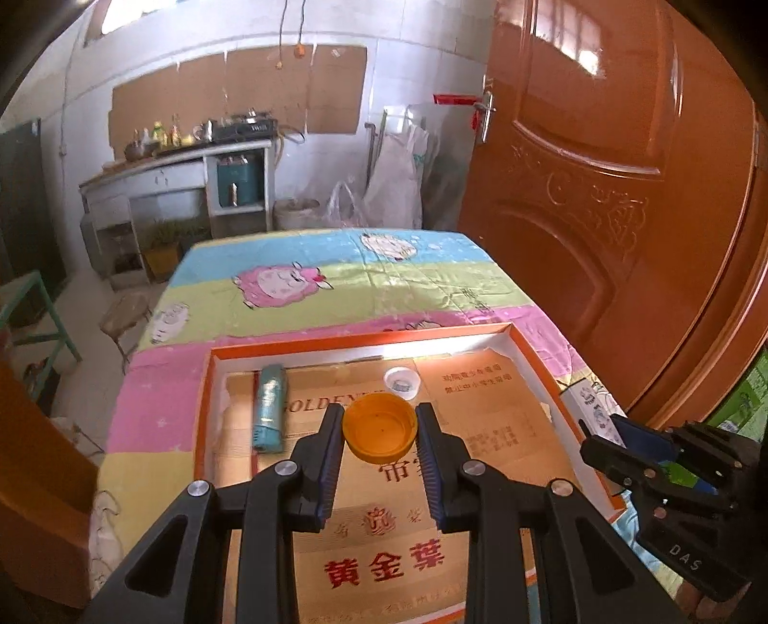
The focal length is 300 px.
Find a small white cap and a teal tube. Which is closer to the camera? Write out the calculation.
Small white cap: pixel (402, 382), depth ≈ 24.8 cm
Teal tube: pixel (270, 408), depth ≈ 20.7 cm
Comparison: 20.7 < 24.8
Closer to the camera: teal tube
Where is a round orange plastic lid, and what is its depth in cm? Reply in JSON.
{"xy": [379, 430], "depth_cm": 11.3}
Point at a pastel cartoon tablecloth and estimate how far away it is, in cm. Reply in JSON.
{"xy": [336, 274], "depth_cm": 39.0}
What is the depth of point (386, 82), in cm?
138.6
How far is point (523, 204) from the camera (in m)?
0.677
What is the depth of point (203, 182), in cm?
114.6
